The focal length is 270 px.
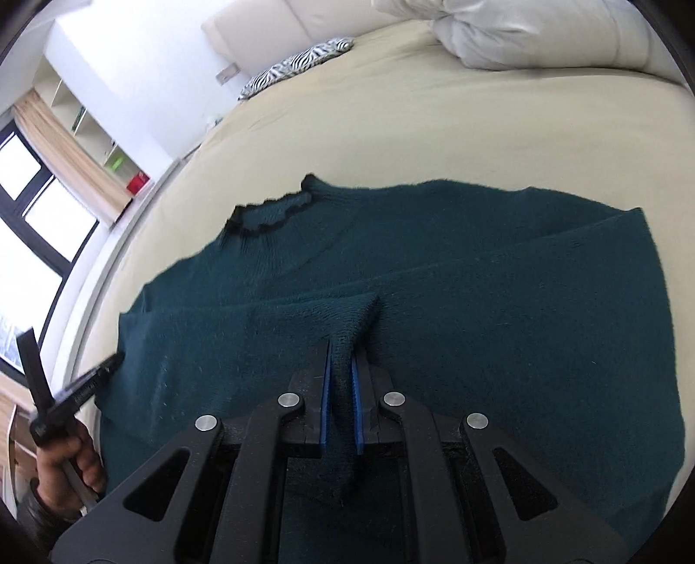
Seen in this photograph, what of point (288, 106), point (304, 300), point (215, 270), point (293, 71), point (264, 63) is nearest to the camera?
point (304, 300)

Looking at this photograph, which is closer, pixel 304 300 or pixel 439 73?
pixel 304 300

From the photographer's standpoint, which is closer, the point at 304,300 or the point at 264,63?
the point at 304,300

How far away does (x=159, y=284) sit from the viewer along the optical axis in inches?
9.96

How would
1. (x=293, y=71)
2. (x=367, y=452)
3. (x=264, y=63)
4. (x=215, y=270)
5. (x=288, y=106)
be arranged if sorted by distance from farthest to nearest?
(x=264, y=63) > (x=293, y=71) > (x=288, y=106) > (x=215, y=270) > (x=367, y=452)

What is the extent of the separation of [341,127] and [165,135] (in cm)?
198.6

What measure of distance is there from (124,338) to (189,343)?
16.5 centimetres

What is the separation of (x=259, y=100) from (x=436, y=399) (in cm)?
105.5

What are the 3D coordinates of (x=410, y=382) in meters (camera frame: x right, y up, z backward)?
(0.028, -0.042, -0.101)

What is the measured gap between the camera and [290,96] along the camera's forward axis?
0.554m

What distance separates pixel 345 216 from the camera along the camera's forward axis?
0.178 m

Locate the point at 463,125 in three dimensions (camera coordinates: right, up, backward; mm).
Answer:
(98, 125, -175)

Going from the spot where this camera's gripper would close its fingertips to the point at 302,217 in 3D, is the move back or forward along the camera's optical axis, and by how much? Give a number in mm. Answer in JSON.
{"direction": "forward", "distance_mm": 70}

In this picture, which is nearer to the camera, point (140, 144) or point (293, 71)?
point (293, 71)

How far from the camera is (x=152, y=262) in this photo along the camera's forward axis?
0.323m

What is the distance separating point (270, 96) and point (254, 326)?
0.893m

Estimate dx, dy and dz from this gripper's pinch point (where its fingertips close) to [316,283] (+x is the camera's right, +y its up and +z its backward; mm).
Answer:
(-16, 34, -26)

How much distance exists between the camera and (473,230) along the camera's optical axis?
0.123m

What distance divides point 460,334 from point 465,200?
0.256 ft

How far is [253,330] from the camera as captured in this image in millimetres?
151

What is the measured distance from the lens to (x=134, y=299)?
28.9 cm

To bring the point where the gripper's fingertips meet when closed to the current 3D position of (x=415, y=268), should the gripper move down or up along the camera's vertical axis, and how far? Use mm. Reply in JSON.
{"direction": "up", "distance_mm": 42}

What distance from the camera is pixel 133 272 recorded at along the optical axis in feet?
1.166

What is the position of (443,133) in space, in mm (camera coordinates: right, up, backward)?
(79, 115, -178)

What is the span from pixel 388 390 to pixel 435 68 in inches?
16.49

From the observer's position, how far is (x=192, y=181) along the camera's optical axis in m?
0.465

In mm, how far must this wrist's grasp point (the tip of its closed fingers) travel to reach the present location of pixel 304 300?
39
